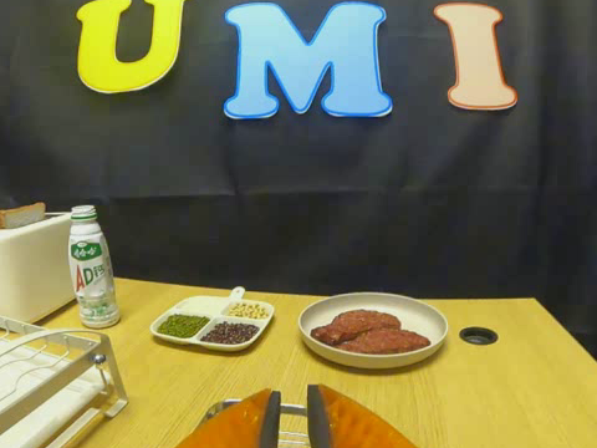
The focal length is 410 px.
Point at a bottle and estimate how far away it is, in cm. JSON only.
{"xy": [86, 242], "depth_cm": 50.9}
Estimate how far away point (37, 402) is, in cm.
23.6
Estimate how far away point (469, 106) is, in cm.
77.6
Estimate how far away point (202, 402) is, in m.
0.371
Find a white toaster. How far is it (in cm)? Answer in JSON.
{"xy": [15, 256], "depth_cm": 47.9}
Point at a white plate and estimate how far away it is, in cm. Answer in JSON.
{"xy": [418, 316], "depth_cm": 55.2}
